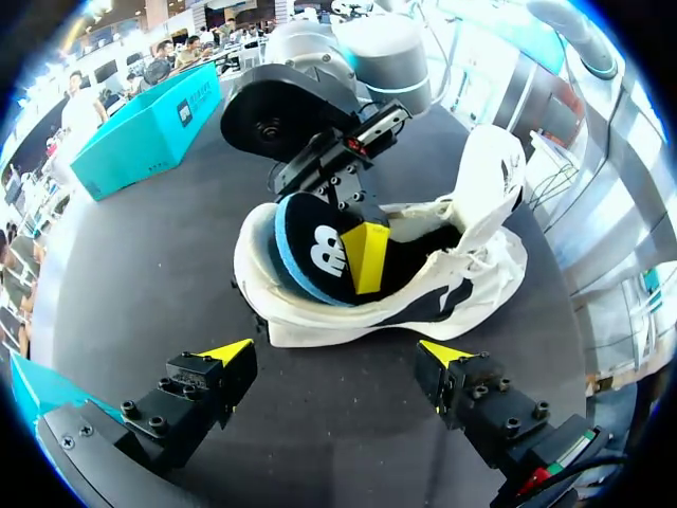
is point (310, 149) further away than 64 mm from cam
Yes
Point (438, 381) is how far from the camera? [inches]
~2.8 in
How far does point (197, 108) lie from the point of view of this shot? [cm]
~34.7 cm
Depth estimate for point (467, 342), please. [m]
~0.190 m
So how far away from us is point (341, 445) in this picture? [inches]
~5.7 in
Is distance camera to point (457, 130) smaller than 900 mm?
Yes
